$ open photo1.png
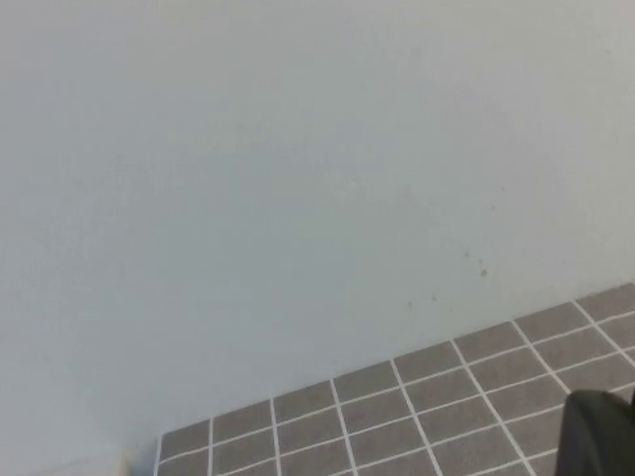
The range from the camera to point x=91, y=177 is 55.0 cm.
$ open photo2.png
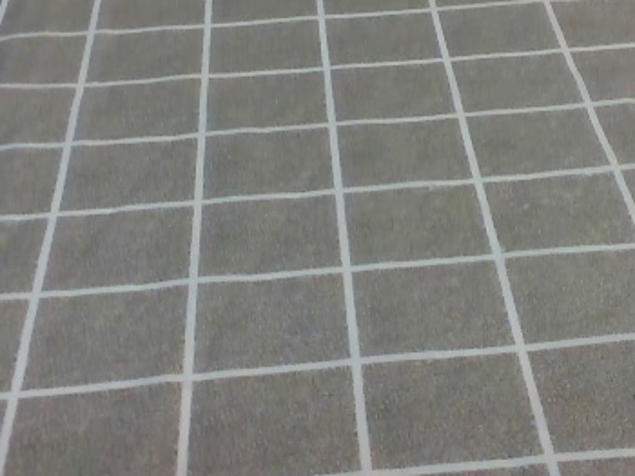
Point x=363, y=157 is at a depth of 40.7 cm.
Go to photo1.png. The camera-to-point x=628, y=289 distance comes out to 62.3 cm.
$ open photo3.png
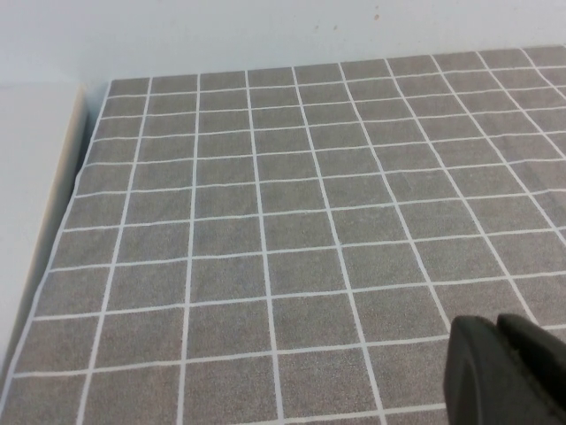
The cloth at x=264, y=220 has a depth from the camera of 38.9 cm.
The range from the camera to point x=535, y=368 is 8.8 cm.
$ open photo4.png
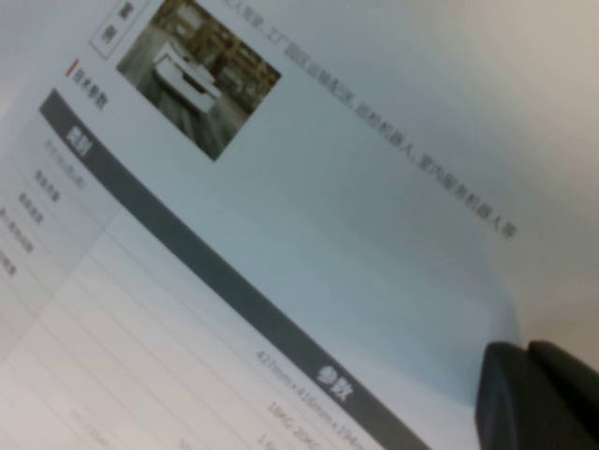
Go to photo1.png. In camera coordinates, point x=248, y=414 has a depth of 62.6 cm.
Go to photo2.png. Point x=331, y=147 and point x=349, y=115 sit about 2.2 cm from each other.
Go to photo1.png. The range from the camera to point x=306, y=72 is 54.3 cm.
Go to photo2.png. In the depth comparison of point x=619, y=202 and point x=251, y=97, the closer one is point x=619, y=202.
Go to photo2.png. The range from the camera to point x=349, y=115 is 42.7 cm.
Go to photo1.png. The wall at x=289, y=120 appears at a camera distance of 55.3 cm.
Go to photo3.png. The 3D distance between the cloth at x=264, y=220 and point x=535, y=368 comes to 30.7 cm.
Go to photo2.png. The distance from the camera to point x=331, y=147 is 41.2 cm.
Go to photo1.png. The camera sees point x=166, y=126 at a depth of 54.3 cm.
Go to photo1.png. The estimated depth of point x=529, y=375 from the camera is 55.6 cm.
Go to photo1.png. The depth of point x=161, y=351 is 61.0 cm.
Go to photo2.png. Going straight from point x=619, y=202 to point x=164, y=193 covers 16.4 cm.
